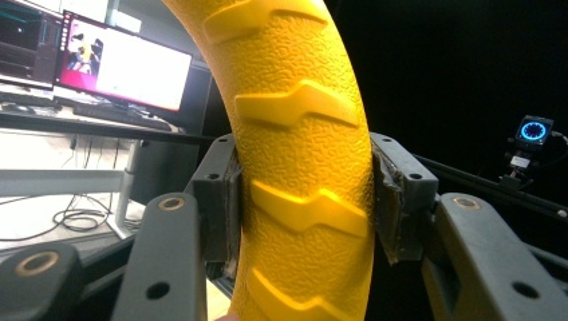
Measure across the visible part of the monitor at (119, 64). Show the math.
True size ~ 38.2 cm
Endpoints: (108, 99), (130, 32)
Size in the image = sqrt((130 - 108)**2 + (99 - 32)**2) = 71 px
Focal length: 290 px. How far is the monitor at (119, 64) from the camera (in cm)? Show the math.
Depth = focal length * true size / size in the image = 290 * 38.2 / 71 = 156.0 cm
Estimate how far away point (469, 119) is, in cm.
97.4
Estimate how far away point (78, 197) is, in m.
2.055
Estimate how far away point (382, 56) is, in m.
1.169
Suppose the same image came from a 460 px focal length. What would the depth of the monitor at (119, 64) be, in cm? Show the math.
Depth = focal length * true size / size in the image = 460 * 38.2 / 71 = 247.5 cm
